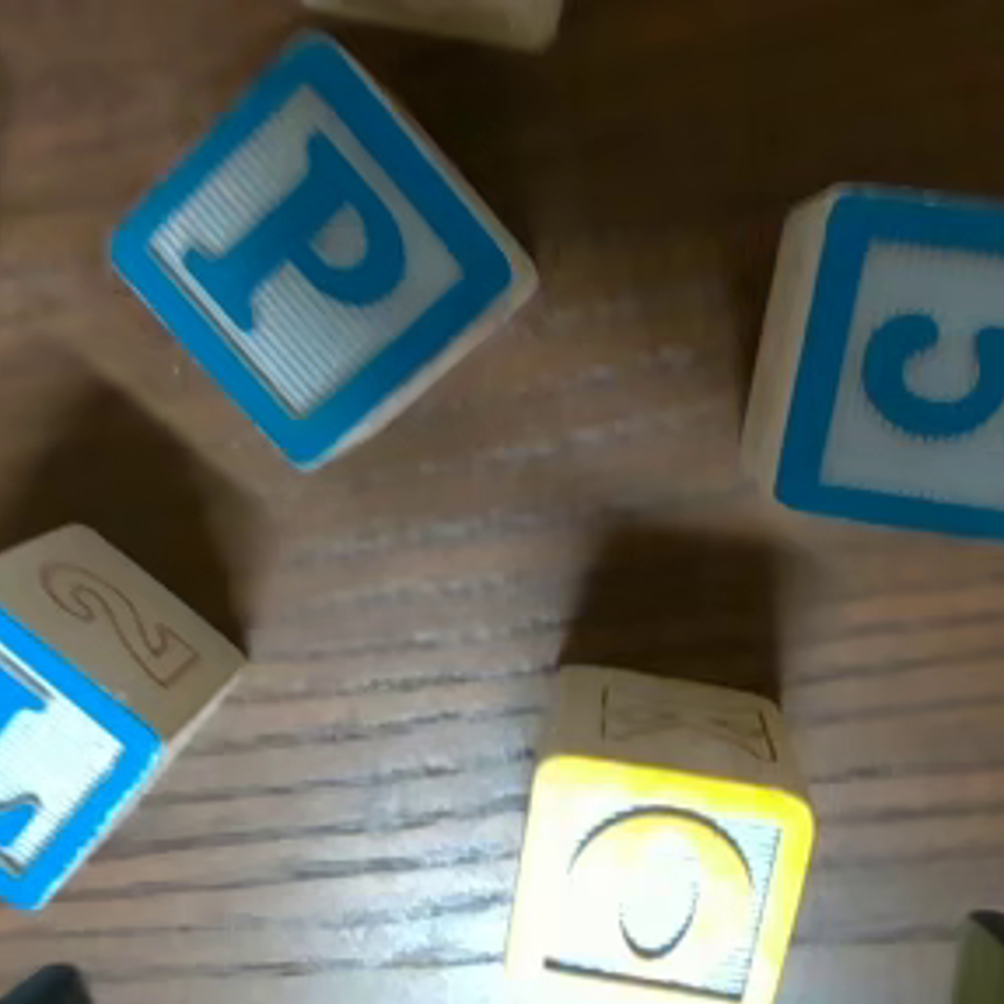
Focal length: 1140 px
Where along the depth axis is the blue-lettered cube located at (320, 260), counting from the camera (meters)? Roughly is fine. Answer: 0.11 m
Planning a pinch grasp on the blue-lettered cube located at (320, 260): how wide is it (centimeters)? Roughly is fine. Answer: 3 cm
